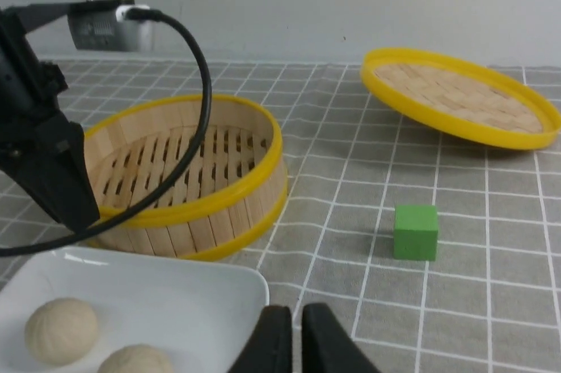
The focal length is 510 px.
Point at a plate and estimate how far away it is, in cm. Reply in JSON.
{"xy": [452, 94], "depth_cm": 61.0}
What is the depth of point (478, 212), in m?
0.495
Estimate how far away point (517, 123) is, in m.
0.558
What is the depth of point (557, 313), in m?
0.394
